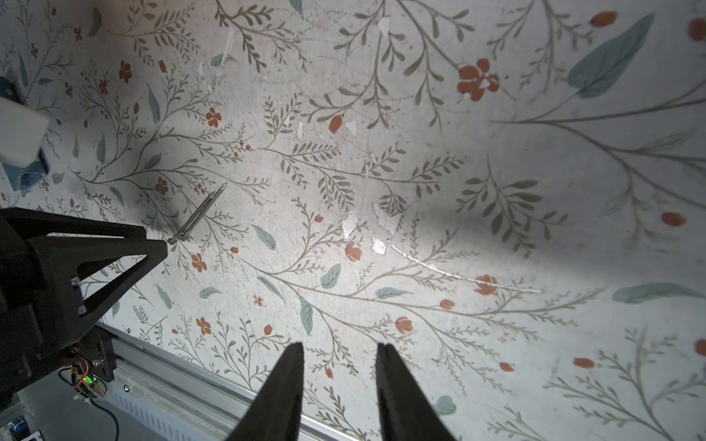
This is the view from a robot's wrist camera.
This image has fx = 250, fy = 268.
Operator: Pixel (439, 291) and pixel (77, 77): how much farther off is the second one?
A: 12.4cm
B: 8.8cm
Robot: B: 8.8cm
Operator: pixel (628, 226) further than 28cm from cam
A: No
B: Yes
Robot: A: No
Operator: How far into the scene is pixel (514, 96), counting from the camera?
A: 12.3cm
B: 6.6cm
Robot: A: 12.3cm
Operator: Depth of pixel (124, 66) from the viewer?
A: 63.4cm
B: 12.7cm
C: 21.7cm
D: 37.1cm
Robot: C: 21.7cm
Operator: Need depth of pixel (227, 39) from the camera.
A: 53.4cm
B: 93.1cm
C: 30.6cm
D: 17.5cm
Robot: D: 17.5cm
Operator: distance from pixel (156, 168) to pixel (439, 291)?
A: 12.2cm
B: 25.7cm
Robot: B: 25.7cm
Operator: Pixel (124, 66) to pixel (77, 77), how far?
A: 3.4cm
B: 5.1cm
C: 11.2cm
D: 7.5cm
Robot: D: 7.5cm
